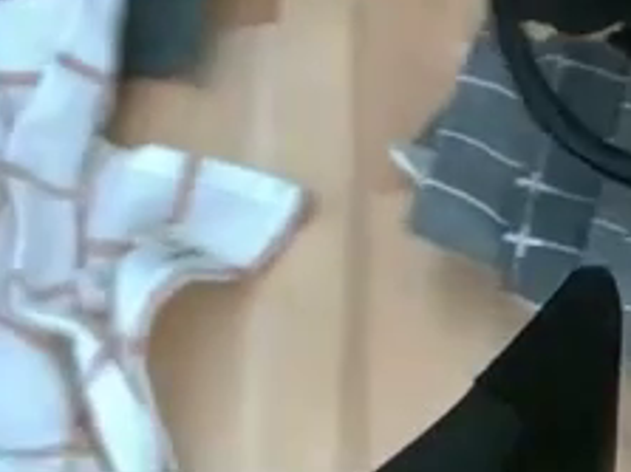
The surface at (128, 337) lies at a distance from the surface at (343, 207) of about 10.6 cm.
Relative to the camera, the surface at (326, 74) sits at a depth of 45.4 cm.
Looking through the camera, the surface at (343, 207) is about 41.8 cm away.
Of the surface at (86, 66) and the surface at (128, 337), nearest the camera position is the surface at (128, 337).
From the surface at (326, 74) to the surface at (86, 66) it is 10.8 cm.
The surface at (267, 176) and the surface at (621, 35) are 17.7 cm apart.
The camera's distance to the surface at (46, 382) is greater than its distance to the surface at (621, 35) by 7.6 cm.
The camera sees the surface at (267, 176) at a depth of 42.1 cm.
